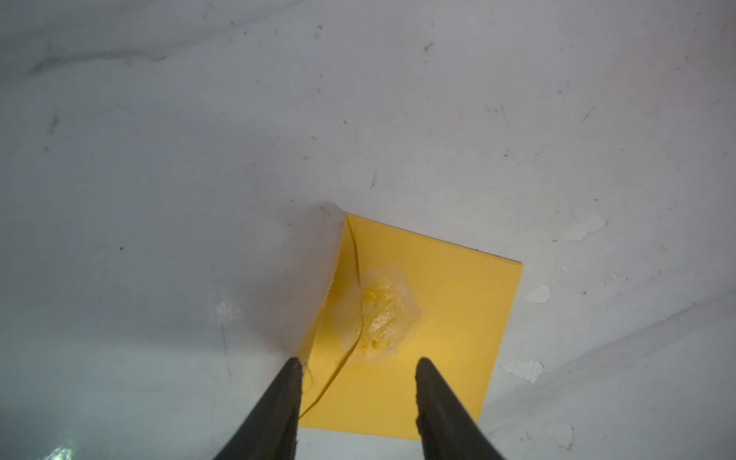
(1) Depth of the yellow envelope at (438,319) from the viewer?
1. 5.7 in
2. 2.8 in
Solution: 1.
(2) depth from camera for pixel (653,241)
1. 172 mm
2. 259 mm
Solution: 1.
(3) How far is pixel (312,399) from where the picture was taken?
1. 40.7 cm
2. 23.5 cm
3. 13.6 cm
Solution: 3.
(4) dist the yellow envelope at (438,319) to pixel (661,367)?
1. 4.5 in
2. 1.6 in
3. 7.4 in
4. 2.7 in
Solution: 3.
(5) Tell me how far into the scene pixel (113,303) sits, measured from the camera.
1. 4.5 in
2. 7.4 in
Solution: 1.
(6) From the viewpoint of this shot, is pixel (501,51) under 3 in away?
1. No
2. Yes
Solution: 1.
